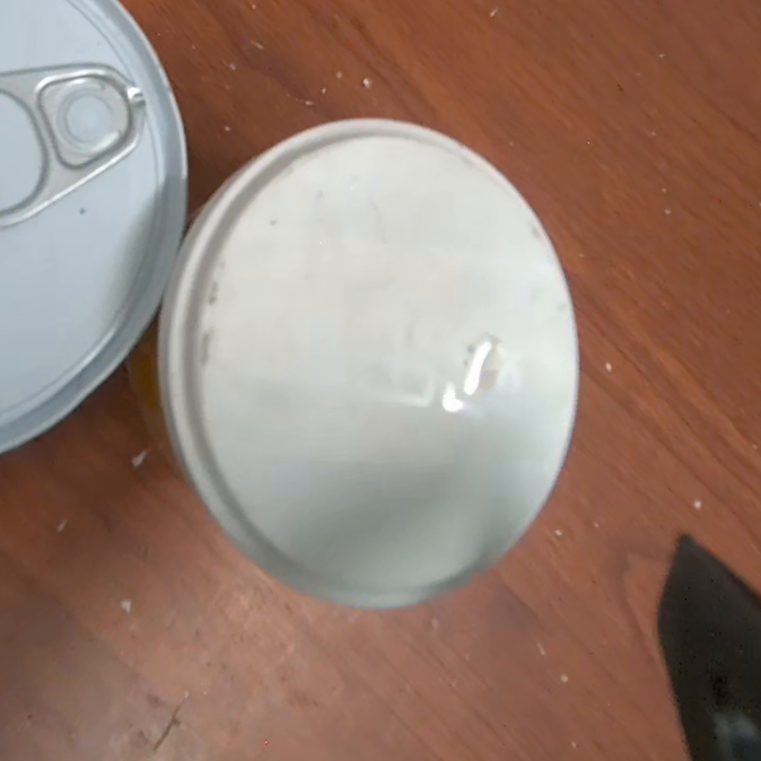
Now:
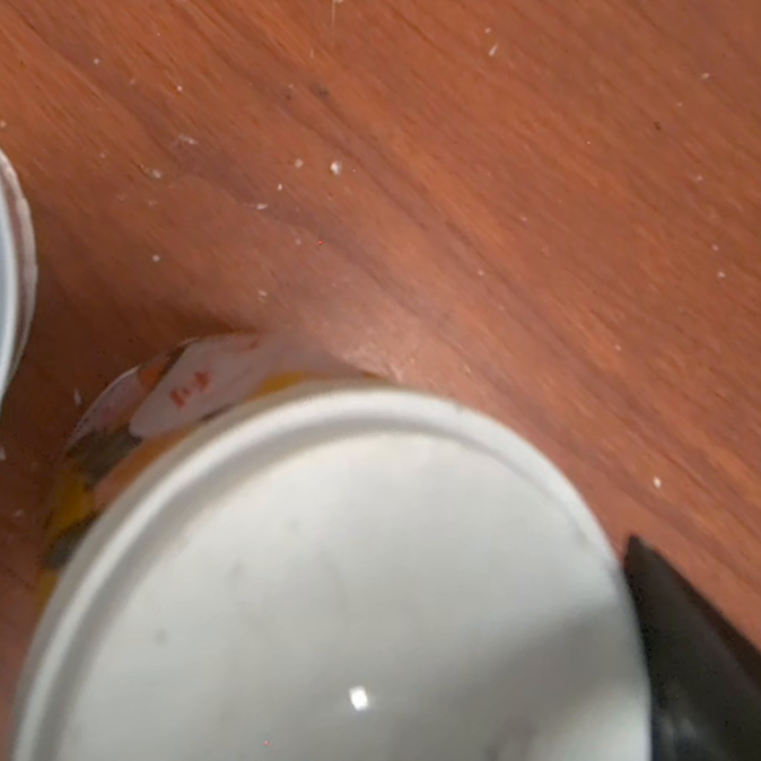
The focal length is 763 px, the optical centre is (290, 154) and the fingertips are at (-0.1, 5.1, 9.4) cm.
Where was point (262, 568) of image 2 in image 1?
[335, 198]
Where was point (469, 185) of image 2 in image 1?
[469, 111]
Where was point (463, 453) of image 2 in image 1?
[461, 163]
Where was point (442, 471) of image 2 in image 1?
[447, 169]
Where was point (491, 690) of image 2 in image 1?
[472, 308]
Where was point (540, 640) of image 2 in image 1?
[506, 287]
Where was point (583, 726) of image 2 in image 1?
[532, 345]
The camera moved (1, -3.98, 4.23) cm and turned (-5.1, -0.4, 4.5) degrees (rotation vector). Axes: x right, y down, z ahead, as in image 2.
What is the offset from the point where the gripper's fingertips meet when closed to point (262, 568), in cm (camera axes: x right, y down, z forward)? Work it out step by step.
Same point in image 1: (335, 198)
Lens distortion: small
With the camera's turn undone = (335, 198) rotated by (5.1, 0.4, -4.5) degrees = (341, 126)
Disparity in y = 126 − 568 = -442 px
Pixels from centre = 126 − 154 = -28 px
Depth = (focal length × move down − pixels from centre × move ahead) ÷ disparity = (763 × (-3.98) − (-28) × 4.23) ÷ (-442) = (-3036.74 − (-118.44)) ÷ (-442) = -2918.3 ÷ (-442) = 6.6 cm
Right of the camera ≈ -0.2 cm
Down from the camera ≈ 3.3 cm
Offset = (right, down, depth) − fingertips = (-0.2, 3.3, 6.6) − (-0.1, 5.1, 9.4) = (-0.1, -1.8, -2.8) cm
Between the fingers? no
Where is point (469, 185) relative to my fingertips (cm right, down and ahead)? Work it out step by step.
Same point in image 1: (469, 111)
Lens distortion: small
With the camera's turn undone = (469, 111) rotated by (5.1, 0.4, -4.5) degrees = (470, 28)
Disparity in y = 28 − 185 = -157 px
Pixels from centre = 28 − 154 = -126 px
Depth = (focal length × move down − pixels from centre × move ahead) ÷ disparity = (763 × (-3.98) − (-126) × 4.23) ÷ (-157) = (-3036.74 − (-532.98)) ÷ (-157) = -2503.76 ÷ (-157) = 15.9 cm
Right of the camera = (x − centre x) × depth ÷ focal length = (469 − 290) × 15.9 ÷ 763 = 3.7 cm
Down from the camera = (y − centre y) × depth ÷ focal length = (185 − 154) × 15.9 ÷ 763 = 0.6 cm
Offset = (right, down, depth) − fingertips = (3.7, 0.6, 15.9) − (-0.1, 5.1, 9.4) = (3.8, -4.5, 6.5) cm
Between the fingers? no
